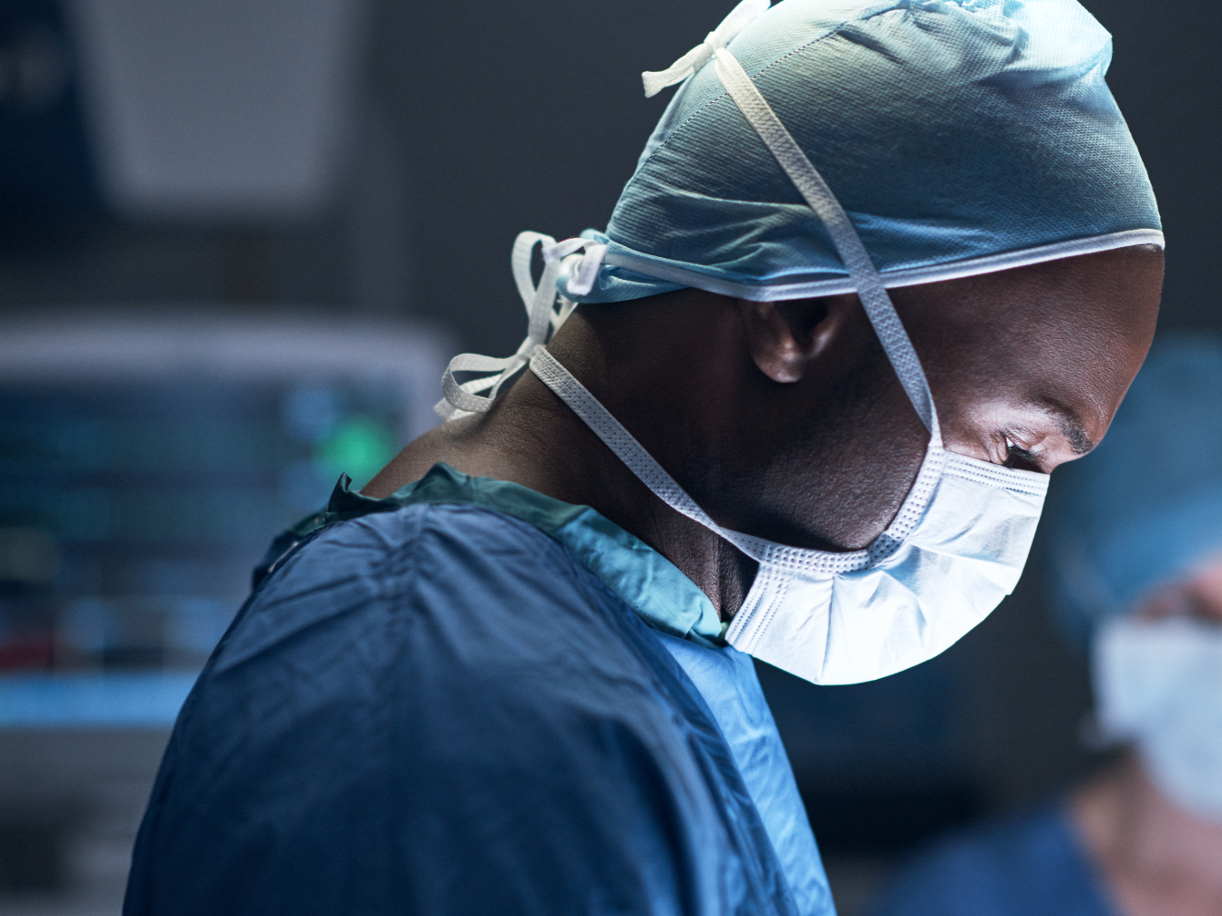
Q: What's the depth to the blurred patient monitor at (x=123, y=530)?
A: 118.1 centimeters.
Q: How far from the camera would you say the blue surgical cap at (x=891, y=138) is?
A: 59.4 centimeters.
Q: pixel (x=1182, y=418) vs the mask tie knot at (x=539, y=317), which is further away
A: Pixel (x=1182, y=418).
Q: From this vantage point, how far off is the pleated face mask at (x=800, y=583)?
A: 62.7 centimeters.
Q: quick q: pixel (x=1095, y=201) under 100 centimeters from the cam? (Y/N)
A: Y.
